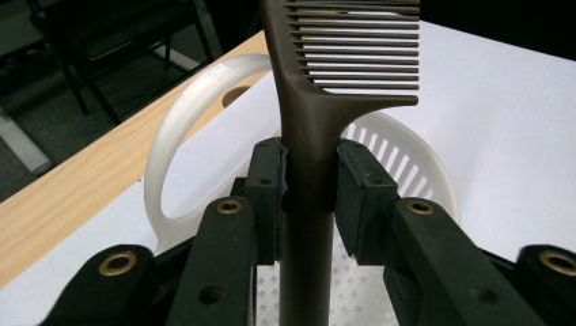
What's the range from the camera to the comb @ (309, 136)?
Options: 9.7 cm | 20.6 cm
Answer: 9.7 cm
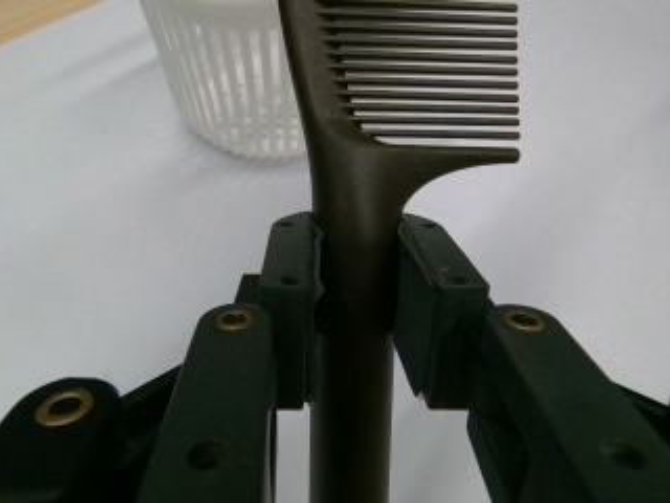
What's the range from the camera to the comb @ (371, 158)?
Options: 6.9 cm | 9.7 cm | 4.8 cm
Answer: 9.7 cm
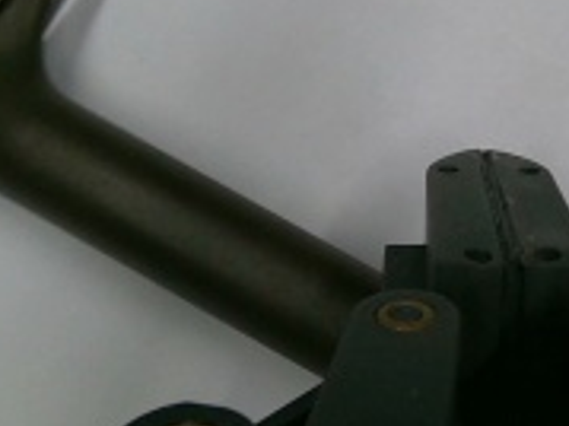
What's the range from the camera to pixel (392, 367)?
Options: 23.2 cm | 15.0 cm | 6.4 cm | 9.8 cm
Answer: 6.4 cm
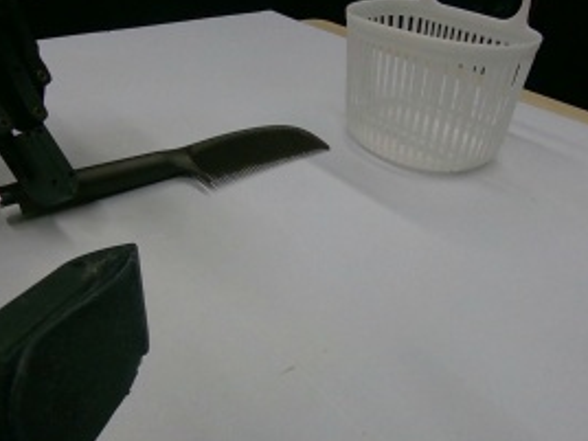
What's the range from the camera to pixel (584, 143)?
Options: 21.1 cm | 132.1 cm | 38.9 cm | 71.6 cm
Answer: 38.9 cm
